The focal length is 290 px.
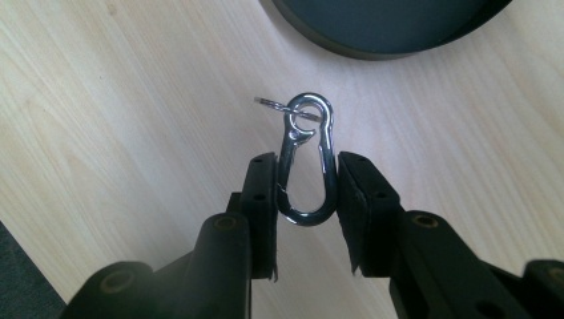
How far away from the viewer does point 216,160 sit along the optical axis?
0.19 metres

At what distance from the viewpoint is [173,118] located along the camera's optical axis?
18.7 centimetres

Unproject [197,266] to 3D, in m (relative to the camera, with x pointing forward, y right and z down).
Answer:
(0.057, -0.017, 0.021)

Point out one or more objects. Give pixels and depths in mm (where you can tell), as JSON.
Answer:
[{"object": "small split ring", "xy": [280, 105]}, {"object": "silver carabiner clip", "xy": [306, 162], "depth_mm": 191}]

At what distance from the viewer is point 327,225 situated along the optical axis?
20.0cm

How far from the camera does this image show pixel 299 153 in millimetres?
190

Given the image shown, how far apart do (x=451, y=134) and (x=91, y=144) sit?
23.7 centimetres

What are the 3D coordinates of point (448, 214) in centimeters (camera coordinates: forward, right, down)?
(19.7, 11.5, 3.8)

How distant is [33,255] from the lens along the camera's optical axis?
20.5 centimetres

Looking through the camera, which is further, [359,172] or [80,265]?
[80,265]

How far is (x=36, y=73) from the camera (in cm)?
18.4

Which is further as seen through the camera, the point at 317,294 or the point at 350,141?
the point at 317,294

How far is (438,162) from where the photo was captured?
0.19 metres

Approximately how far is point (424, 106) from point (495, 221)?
3.74 inches

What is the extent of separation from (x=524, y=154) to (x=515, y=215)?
42 mm

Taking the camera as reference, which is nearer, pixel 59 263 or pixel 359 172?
pixel 359 172

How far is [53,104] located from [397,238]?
0.22 metres

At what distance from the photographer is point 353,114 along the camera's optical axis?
0.608ft
